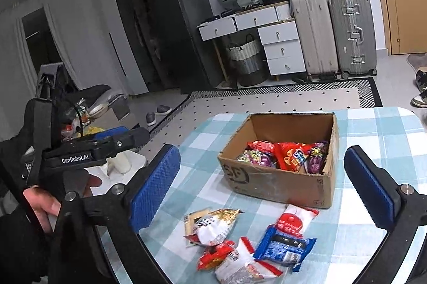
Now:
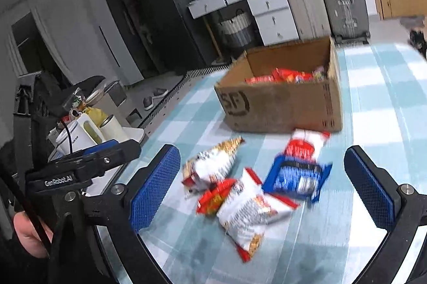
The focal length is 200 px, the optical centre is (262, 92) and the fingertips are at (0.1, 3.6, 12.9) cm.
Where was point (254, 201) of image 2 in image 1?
[246, 269]
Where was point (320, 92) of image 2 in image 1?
[314, 183]
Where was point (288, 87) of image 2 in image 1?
[285, 174]
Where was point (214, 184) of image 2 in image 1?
[213, 247]
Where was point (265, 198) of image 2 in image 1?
[255, 266]
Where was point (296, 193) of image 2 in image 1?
[281, 262]
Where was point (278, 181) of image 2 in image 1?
[268, 253]
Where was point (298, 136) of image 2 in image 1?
[290, 211]
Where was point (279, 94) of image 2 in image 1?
[277, 178]
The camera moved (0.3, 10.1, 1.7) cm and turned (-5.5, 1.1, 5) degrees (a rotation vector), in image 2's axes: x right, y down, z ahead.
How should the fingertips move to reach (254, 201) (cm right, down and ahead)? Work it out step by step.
Same point in image 1: (246, 269)
Lens distortion: too large to triangulate
Depth: about 19.4 cm
Right of the camera: about -0.9 cm
Down from the camera: about 11.9 cm
Offset = (right, down, depth) - fingertips = (-0.9, 11.9, 19.4) - (0.1, 3.6, 12.9) = (-1.0, 8.3, 6.5) cm
Between the fingers? no
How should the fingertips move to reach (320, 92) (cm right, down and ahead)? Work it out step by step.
Same point in image 1: (314, 183)
Lens distortion: too large to triangulate
Depth: about 26.2 cm
Right of the camera: about 7.9 cm
Down from the camera: about 0.0 cm
Offset = (right, down, depth) - fingertips = (7.9, 0.0, 26.2) - (0.1, 3.6, 12.9) = (7.8, -3.6, 13.3) cm
Between the fingers? no
